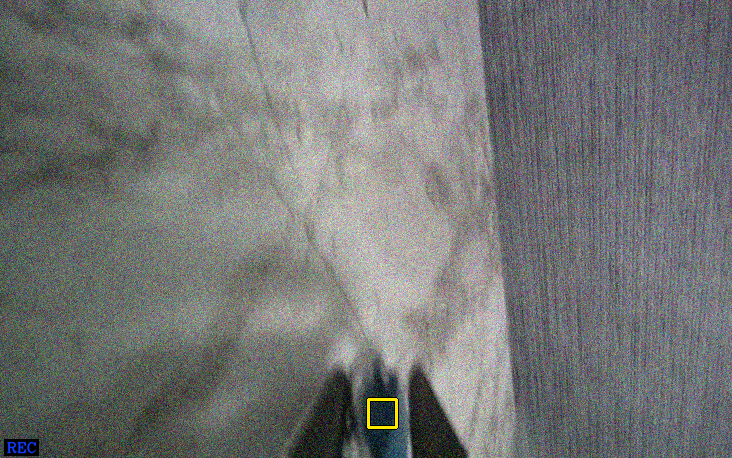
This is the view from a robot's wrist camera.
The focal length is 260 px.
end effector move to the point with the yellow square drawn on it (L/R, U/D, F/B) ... right 2 mm, down 1 mm, back 9 mm
